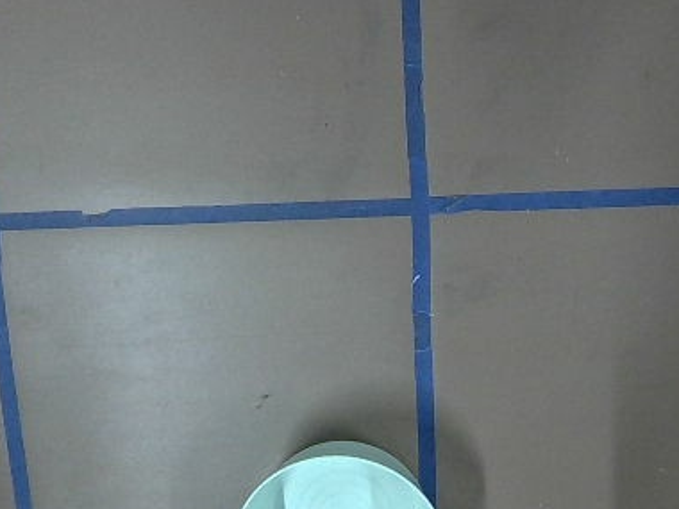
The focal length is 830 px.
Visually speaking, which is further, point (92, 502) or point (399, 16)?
point (92, 502)

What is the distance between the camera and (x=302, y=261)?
18.62 inches

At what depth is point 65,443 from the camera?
51.0 cm

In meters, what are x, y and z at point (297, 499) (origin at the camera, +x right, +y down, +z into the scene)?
(-0.025, 0.146, 0.502)

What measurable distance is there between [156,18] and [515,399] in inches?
11.52

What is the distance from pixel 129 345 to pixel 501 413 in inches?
8.67

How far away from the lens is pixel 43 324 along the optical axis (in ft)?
1.621

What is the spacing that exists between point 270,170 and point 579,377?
21.2 centimetres

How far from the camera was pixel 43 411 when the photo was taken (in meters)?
0.507

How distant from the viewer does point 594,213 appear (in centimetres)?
45.3

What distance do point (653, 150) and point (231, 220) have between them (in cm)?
23.6

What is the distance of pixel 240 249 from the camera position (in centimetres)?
47.4

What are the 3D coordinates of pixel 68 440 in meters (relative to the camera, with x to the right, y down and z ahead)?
(-0.161, 0.111, 0.509)

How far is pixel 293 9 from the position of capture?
443mm

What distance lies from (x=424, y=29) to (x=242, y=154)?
0.120 metres

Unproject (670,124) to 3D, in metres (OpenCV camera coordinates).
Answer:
(0.179, -0.070, 0.439)

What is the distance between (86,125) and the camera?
46.6 cm

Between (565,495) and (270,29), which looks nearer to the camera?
(270,29)

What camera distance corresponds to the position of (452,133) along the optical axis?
45.0 cm

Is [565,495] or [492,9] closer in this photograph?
[492,9]

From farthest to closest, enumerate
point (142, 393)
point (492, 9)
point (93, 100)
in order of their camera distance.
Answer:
point (142, 393) → point (93, 100) → point (492, 9)

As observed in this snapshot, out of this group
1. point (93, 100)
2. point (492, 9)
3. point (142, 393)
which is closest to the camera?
point (492, 9)

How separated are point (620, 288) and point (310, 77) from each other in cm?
20.9
